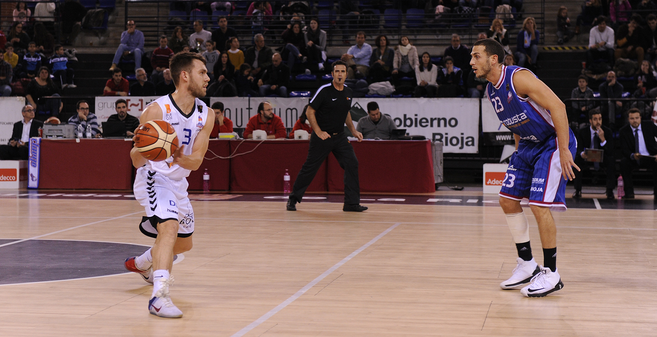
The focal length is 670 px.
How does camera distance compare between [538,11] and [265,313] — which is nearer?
[265,313]

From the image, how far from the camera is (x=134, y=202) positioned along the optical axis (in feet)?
37.1

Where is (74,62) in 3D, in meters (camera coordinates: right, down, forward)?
(-7.63, -3.18, 20.00)

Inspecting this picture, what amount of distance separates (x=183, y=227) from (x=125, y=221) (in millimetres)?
4522

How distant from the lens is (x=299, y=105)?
15.9 m

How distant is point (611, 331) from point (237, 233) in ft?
16.2

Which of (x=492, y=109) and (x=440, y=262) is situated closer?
(x=440, y=262)

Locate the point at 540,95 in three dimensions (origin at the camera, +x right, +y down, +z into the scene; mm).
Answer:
(1527, -523, 4809)

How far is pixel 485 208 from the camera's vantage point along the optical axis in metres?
10.7

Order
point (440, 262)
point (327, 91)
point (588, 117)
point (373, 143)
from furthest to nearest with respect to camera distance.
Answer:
1. point (588, 117)
2. point (373, 143)
3. point (327, 91)
4. point (440, 262)

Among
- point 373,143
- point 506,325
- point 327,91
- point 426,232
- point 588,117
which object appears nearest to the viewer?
point 506,325

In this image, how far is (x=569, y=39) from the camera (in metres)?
19.1

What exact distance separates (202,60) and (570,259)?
3.94m

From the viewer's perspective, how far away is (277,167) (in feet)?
42.9

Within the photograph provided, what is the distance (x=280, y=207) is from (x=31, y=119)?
24.3ft

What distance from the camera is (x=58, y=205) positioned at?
11.0 meters

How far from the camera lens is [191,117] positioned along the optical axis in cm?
467

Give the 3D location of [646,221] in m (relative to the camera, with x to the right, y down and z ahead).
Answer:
(4.37, 0.73, 9.16)

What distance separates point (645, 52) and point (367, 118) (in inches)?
323

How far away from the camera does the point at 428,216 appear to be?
9641 millimetres

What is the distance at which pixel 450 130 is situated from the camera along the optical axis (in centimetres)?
1527

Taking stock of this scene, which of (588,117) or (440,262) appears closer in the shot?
(440,262)

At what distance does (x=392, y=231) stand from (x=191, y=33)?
14.7 m
